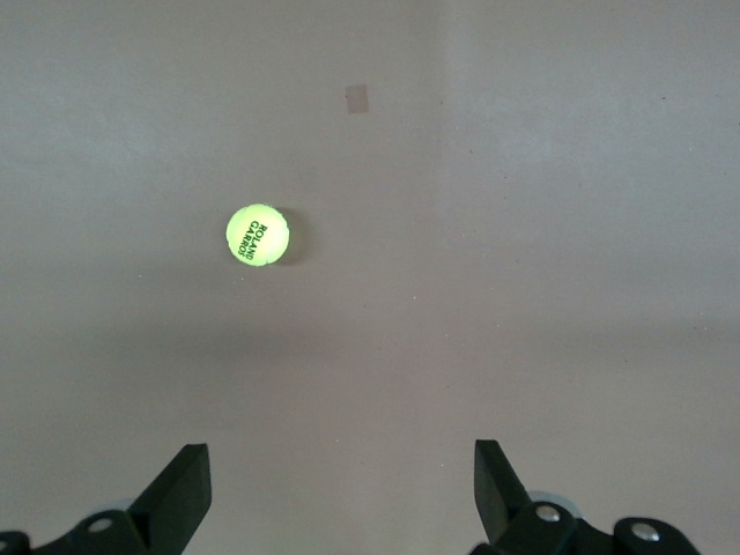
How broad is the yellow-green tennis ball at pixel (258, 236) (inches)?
2.7 in or so.
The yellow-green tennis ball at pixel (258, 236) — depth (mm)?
It's roughly 479 mm from the lens.
